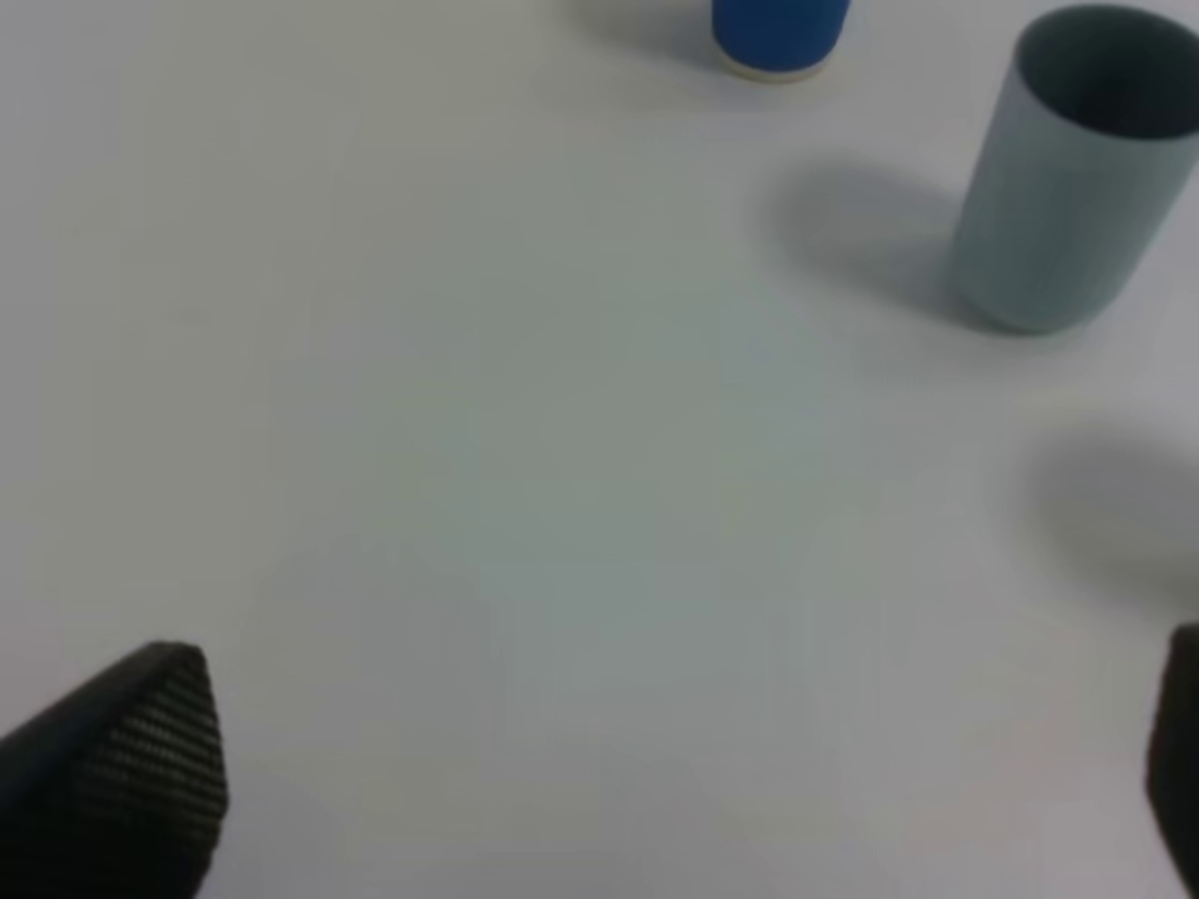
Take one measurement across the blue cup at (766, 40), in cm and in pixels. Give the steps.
Physical size ≈ 4.9 cm
Endpoints: (714, 40), (836, 40)
Apparent size = 836 − 714 = 122 px
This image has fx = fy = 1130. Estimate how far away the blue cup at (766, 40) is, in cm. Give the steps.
Distance from the camera = focal length × physical size ÷ apparent size = 1130 × 4.9 ÷ 122 = 45.4 cm
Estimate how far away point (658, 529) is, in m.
0.352
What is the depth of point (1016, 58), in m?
0.333
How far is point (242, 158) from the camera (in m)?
0.443
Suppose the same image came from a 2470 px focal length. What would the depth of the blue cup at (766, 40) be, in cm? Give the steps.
Distance from the camera = focal length × physical size ÷ apparent size = 2470 × 4.9 ÷ 122 = 99.2 cm
